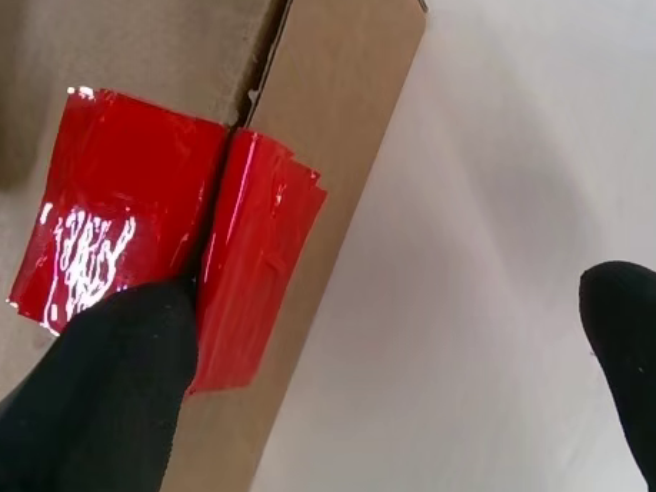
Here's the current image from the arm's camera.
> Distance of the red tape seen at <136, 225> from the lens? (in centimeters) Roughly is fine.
I'd estimate 10 cm.
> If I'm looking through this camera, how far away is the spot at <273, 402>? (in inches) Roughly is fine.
Roughly 6 in.
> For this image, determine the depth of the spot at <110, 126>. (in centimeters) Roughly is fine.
I'd say 10 cm.
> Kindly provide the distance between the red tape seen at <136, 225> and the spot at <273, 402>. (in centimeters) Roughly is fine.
Around 8 cm.
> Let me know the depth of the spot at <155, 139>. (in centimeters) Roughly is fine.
The depth is 10 cm.
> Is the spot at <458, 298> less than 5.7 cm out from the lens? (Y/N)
N.
